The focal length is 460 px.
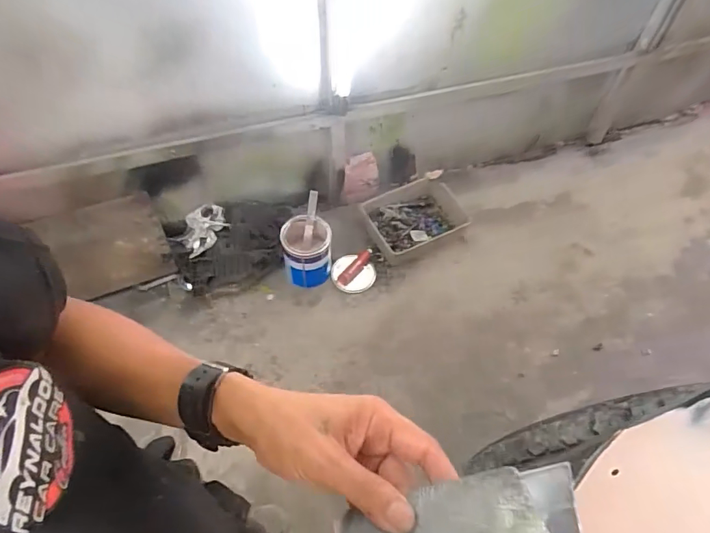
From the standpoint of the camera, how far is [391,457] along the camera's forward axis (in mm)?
306

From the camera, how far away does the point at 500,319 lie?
5.637 ft

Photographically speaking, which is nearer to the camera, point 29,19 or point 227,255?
point 29,19

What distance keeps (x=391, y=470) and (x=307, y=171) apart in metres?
1.73

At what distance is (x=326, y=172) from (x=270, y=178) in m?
0.24

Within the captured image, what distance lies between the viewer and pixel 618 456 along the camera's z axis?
1.577 ft

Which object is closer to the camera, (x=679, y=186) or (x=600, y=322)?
(x=600, y=322)

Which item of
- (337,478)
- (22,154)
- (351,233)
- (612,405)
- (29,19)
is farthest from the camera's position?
(351,233)

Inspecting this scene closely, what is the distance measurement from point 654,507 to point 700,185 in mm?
2205

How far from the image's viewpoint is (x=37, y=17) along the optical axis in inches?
50.80

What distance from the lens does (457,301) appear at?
1791 mm

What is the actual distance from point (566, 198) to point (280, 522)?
1.70 metres

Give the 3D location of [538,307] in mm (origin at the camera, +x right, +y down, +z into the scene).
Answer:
(688, 155, 1719)

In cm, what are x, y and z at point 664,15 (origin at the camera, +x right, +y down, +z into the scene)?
(106.5, -86.4, 157.3)

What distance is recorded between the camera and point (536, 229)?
1.97m

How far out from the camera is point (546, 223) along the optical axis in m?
1.98

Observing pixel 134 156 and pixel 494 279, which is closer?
pixel 134 156

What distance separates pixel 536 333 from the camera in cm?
165.5

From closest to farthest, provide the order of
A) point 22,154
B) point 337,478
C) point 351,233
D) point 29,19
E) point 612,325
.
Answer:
1. point 337,478
2. point 29,19
3. point 22,154
4. point 612,325
5. point 351,233

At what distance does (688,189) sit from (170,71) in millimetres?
2238

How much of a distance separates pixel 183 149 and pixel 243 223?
347 mm

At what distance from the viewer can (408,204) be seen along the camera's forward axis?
2.07 m

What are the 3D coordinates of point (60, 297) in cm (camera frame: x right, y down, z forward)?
(-23.4, 2.5, 36.4)
